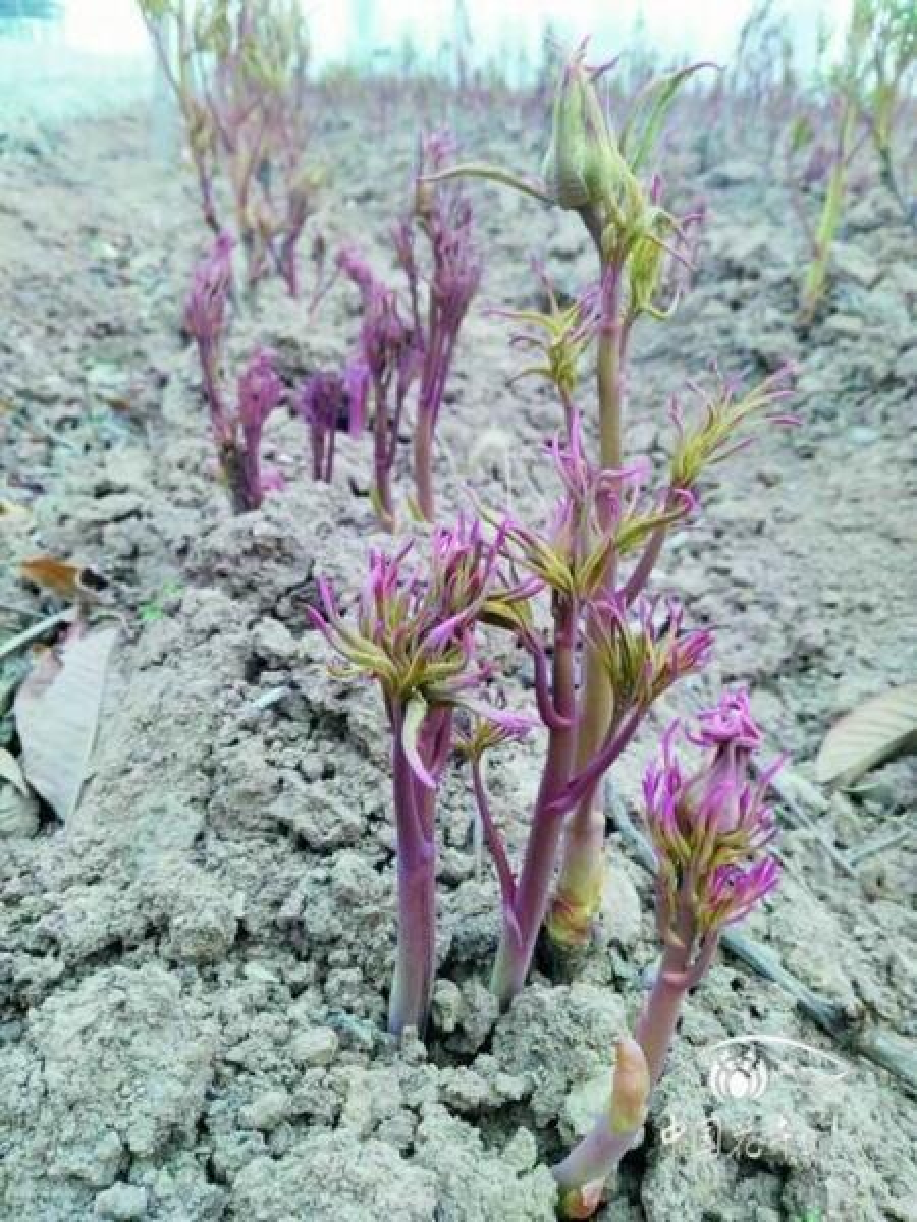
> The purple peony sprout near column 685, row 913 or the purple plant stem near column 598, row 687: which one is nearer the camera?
purple peony sprout
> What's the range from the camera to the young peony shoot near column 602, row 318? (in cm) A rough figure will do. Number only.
40
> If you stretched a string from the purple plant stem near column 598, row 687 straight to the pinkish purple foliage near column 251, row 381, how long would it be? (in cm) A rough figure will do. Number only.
29
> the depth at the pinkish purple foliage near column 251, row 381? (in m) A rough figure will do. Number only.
0.64
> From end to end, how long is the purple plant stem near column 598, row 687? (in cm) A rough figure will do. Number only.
18
